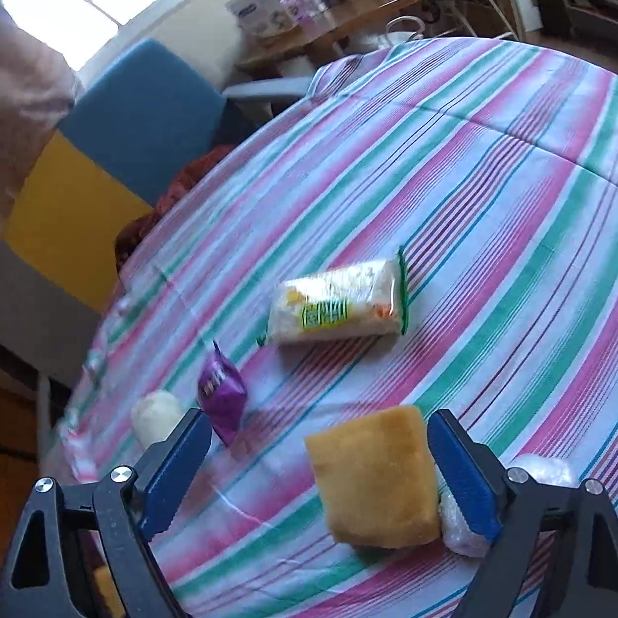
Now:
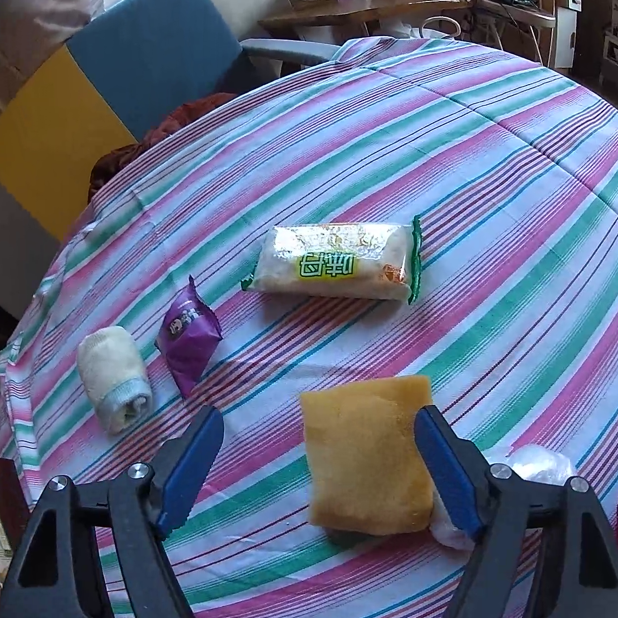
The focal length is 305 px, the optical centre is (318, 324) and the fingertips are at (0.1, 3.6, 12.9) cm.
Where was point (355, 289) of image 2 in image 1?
[354, 330]
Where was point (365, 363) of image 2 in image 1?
[373, 395]
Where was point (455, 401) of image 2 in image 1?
[460, 416]
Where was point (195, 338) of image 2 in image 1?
[226, 395]
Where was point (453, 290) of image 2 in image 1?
[447, 310]
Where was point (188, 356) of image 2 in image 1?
[225, 410]
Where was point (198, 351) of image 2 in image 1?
[230, 405]
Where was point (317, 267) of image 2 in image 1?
[317, 317]
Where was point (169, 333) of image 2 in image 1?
[204, 394]
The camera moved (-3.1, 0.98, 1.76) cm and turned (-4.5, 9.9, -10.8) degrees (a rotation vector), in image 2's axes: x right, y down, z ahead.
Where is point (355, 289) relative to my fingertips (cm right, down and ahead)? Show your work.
Same point in image 1: (354, 330)
Lens distortion: small
With the camera's turn undone = (354, 330) rotated by (4.5, -9.9, 10.8) degrees = (302, 308)
Parallax in x = 302 - 355 = -53 px
Pixels from centre = 302 - 318 = -16 px
Depth = (focal length * move right - pixels from centre * move ahead) / parallax = (305 * (-3.1) - (-16) * 1.76) / (-53) = (-945.5 - (-28.16)) / (-53) = -917.34 / (-53) = 17.3 cm
Right of the camera = (x - centre x) * depth / focal length = (355 - 318) * 17.3 / 305 = 2.1 cm
Down from the camera = (y - centre y) * depth / focal length = (289 - 324) * 17.3 / 305 = -2.0 cm
From the fingertips = (right, down, depth) - fingertips = (2.1, -2.0, 17.3) - (0.1, 3.6, 12.9) = (2.0, -5.6, 4.4) cm
Between the fingers? no
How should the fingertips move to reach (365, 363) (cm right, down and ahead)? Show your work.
Same point in image 1: (373, 395)
Lens distortion: small
With the camera's turn undone = (373, 395) rotated by (4.5, -9.9, 10.8) degrees = (308, 373)
Parallax in x = 308 - 365 = -57 px
Pixels from centre = 308 - 318 = -10 px
Depth = (focal length * move right - pixels from centre * move ahead) / parallax = (305 * (-3.1) - (-10) * 1.76) / (-57) = (-945.5 - (-17.6)) / (-57) = -927.9 / (-57) = 16.3 cm
Right of the camera = (x - centre x) * depth / focal length = (365 - 318) * 16.3 / 305 = 2.5 cm
Down from the camera = (y - centre y) * depth / focal length = (363 - 324) * 16.3 / 305 = 2.1 cm
From the fingertips = (right, down, depth) - fingertips = (2.5, 2.1, 16.3) - (0.1, 3.6, 12.9) = (2.4, -1.5, 3.4) cm
Between the fingers? no
